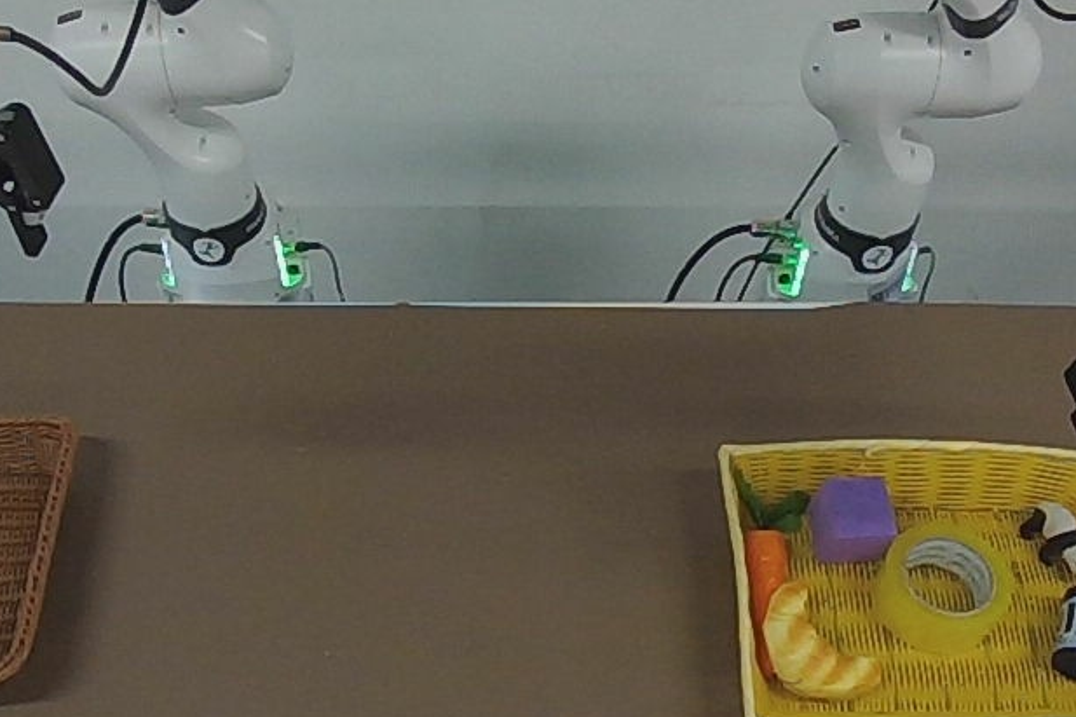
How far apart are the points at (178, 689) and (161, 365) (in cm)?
40.6
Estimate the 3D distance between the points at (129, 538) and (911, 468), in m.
0.774
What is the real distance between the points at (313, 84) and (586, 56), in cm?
43.8
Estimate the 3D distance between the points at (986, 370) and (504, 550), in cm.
58.0
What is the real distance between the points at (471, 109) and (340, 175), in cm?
26.3
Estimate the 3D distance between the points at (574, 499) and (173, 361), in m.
0.480
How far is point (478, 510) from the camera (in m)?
1.076
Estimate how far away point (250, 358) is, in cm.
120.1
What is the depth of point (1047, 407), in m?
1.160
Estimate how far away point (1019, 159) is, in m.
1.847
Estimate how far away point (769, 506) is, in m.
1.035
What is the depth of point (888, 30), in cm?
110.8
